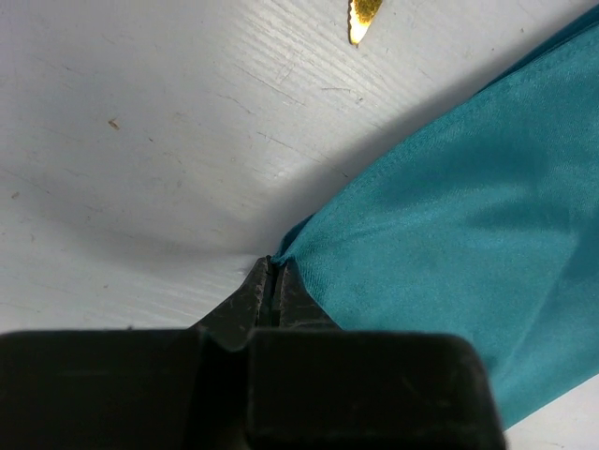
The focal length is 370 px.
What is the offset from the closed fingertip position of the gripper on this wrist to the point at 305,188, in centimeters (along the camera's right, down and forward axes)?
(1.1, -3.3, 0.0)

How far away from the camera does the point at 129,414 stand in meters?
0.03

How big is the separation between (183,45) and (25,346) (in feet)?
0.35

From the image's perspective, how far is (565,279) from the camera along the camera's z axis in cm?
20.3

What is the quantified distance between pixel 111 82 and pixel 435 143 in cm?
12.1

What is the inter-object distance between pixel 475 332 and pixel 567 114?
0.401 ft

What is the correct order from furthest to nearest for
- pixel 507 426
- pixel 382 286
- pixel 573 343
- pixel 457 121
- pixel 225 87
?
pixel 507 426 > pixel 573 343 > pixel 382 286 > pixel 457 121 > pixel 225 87

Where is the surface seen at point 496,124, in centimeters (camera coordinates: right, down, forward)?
(8.4, -4.3, 14.9)

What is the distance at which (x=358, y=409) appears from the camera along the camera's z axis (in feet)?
0.10

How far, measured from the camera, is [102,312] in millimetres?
156

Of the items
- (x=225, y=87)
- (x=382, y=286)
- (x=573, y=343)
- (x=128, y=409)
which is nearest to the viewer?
(x=128, y=409)

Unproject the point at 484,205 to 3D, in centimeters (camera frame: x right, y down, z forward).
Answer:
(8.6, -1.0, 16.3)

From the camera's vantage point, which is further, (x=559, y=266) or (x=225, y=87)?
(x=559, y=266)

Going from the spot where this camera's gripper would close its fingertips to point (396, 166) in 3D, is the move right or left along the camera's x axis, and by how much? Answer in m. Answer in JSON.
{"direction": "right", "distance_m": 0.047}

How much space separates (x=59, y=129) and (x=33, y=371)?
0.11 meters

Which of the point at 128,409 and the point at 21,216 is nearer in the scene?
the point at 128,409

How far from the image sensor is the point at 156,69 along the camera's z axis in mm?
118

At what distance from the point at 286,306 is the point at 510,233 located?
0.14 meters

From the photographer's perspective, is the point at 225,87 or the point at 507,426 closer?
the point at 225,87

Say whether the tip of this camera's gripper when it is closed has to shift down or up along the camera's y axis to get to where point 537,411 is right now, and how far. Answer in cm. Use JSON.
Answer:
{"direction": "down", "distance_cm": 12.6}

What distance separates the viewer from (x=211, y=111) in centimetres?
12.7

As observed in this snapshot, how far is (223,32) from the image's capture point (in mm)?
117

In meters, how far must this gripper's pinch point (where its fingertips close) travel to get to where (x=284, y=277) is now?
0.03

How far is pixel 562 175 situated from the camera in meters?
0.17

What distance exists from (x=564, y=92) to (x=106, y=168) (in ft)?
0.59

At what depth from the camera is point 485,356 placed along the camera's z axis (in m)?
0.22

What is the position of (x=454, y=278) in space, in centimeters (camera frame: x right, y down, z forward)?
(8.2, 2.5, 18.5)
